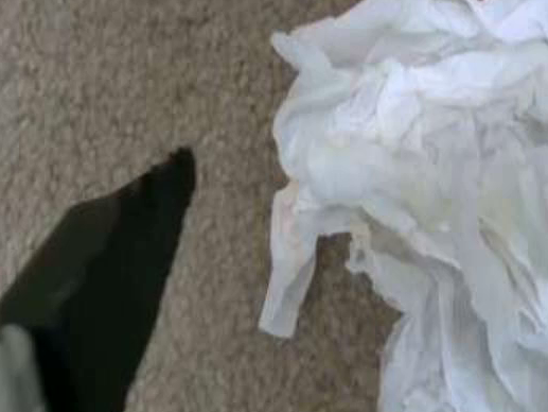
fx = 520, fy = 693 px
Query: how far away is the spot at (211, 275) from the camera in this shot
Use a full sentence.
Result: The estimated depth of the spot at (211, 275) from the camera is 5 inches.
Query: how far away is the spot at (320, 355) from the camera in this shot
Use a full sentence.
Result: The estimated depth of the spot at (320, 355) from the camera is 5 inches.
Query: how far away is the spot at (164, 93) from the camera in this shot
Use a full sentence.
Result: The estimated depth of the spot at (164, 93) from the camera is 6 inches.
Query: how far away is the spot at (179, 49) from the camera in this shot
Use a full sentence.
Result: The estimated depth of the spot at (179, 49) from the camera is 6 inches.
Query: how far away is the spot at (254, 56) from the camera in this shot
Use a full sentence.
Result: The estimated depth of the spot at (254, 56) from the camera is 5 inches.
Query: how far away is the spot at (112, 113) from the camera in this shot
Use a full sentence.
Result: The estimated depth of the spot at (112, 113) from the camera is 6 inches.
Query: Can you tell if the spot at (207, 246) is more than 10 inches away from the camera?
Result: no
